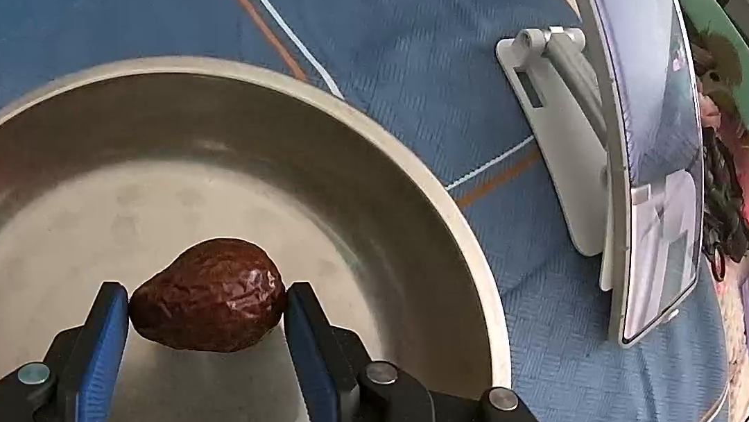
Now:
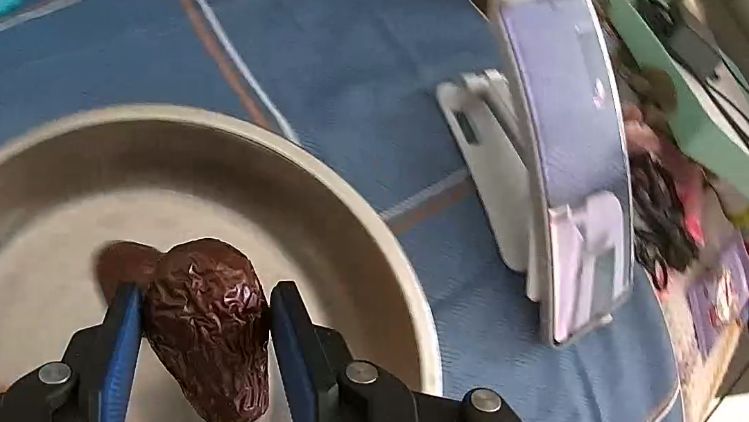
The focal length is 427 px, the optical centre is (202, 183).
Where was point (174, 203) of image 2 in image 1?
[198, 173]
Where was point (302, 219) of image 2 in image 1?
[352, 193]
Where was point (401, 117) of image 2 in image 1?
[459, 74]
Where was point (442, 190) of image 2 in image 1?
[508, 159]
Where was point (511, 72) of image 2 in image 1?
[590, 22]
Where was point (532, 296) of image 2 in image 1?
[604, 285]
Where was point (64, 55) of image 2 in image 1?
[72, 10]
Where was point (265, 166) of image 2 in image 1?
[308, 127]
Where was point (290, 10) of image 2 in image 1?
out of view
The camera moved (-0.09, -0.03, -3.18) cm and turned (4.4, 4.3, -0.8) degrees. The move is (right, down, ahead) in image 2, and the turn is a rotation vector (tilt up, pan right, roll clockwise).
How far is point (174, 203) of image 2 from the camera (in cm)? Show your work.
Same point in image 1: (198, 173)
Lens distortion: small
Corrected for the turn = (198, 173) rotated by (-4.4, -4.3, 0.8) degrees = (166, 206)
Shift in x = 166 − 174 = -8 px, too small to triangulate
Depth by eye ≈ 19.4 cm
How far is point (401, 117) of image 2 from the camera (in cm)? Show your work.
Same point in image 1: (459, 74)
Lens distortion: too large to triangulate
Depth by eye ≈ 20.8 cm
